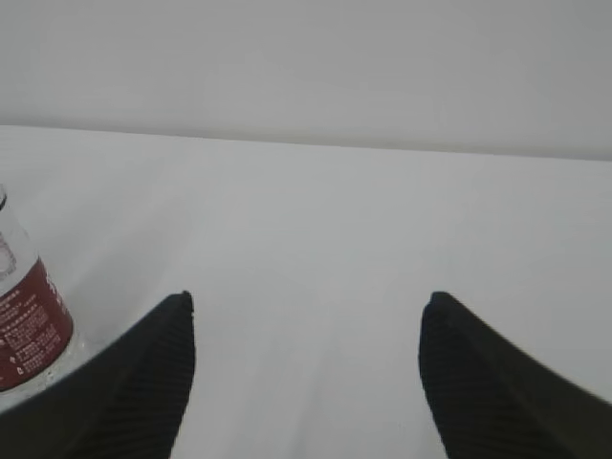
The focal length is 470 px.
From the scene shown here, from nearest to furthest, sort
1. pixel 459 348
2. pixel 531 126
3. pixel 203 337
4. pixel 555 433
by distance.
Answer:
pixel 555 433 → pixel 459 348 → pixel 203 337 → pixel 531 126

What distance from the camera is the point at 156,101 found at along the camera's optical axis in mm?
569

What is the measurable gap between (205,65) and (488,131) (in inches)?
12.20

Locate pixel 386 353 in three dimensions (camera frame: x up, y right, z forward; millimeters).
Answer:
(-84, 47, 280)

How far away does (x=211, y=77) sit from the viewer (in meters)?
0.529

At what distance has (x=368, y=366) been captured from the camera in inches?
10.78

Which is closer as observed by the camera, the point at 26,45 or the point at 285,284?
the point at 285,284

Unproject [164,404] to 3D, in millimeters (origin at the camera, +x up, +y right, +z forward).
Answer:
(-38, -28, 94)

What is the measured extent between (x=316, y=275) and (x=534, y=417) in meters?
0.275

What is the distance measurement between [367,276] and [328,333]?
5.8 centimetres

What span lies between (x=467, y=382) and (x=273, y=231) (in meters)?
0.308

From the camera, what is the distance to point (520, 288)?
315mm

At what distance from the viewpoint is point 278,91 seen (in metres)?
0.514

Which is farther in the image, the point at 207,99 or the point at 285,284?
the point at 207,99

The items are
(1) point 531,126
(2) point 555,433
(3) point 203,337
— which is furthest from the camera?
(1) point 531,126

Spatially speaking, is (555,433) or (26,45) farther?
(26,45)

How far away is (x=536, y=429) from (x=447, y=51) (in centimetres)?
42.6

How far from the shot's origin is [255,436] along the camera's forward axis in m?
0.245

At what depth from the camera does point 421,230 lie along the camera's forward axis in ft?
1.230

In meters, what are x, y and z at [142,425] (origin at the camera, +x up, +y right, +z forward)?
(-0.037, -0.029, 0.083)

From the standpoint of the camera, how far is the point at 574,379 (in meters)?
0.257

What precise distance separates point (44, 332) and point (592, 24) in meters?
0.459

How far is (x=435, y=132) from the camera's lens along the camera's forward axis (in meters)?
0.487
